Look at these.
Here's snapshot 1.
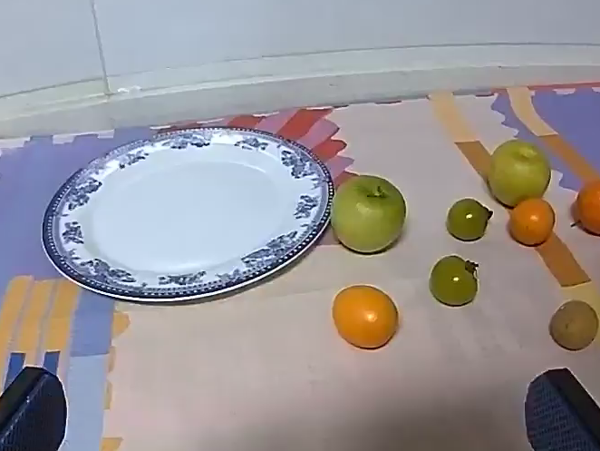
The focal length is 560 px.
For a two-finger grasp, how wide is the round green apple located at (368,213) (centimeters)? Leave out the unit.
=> 4.8
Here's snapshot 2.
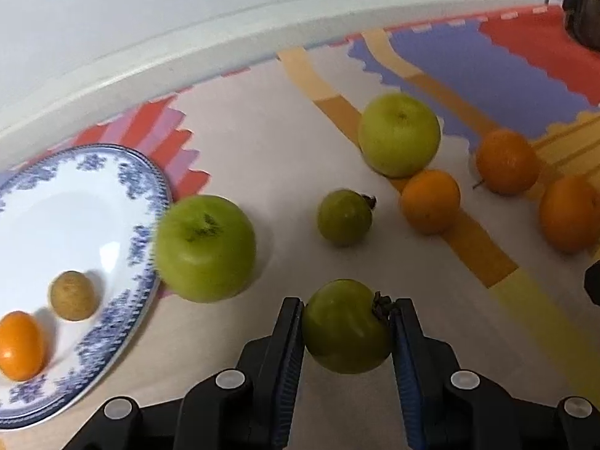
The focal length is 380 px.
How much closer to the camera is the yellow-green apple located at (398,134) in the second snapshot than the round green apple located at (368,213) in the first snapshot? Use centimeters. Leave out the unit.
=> 14.0
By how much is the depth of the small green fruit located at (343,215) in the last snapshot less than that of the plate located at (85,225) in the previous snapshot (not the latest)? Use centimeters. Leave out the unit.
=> 21.3
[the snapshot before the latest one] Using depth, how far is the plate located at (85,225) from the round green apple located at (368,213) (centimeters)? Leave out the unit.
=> 21.0
